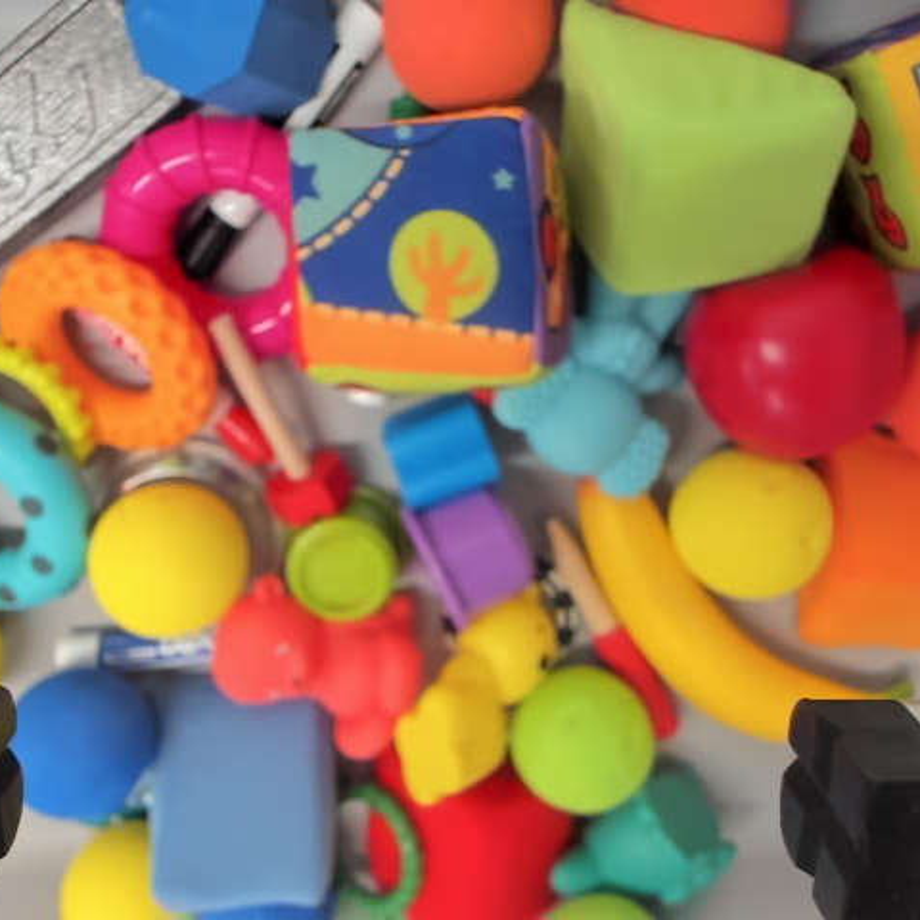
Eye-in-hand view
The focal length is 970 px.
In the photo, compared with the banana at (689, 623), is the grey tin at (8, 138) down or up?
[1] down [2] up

[2]

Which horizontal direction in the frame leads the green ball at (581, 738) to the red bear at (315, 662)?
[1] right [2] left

[2]

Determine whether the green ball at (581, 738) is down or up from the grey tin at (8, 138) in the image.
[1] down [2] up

[1]

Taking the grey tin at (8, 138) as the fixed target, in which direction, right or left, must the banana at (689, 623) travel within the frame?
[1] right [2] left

[2]

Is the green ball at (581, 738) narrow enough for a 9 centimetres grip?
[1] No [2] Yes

[2]

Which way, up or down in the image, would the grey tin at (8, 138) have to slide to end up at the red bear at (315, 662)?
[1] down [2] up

[1]

